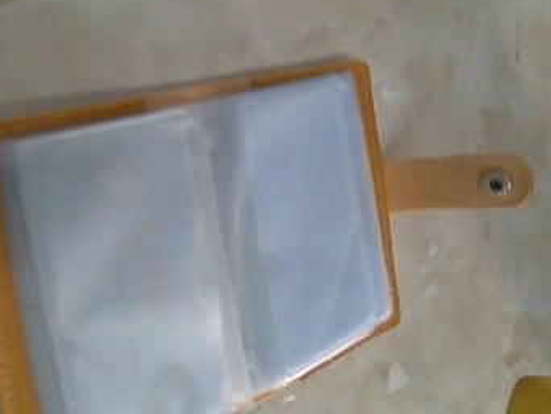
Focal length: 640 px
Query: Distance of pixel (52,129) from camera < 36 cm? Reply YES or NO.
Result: YES
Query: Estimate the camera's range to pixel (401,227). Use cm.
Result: about 27.0 cm
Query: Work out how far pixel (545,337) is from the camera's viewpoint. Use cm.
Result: about 36.4 cm
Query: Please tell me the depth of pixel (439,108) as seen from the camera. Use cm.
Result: about 28.8 cm
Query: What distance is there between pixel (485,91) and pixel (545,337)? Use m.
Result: about 0.140 m
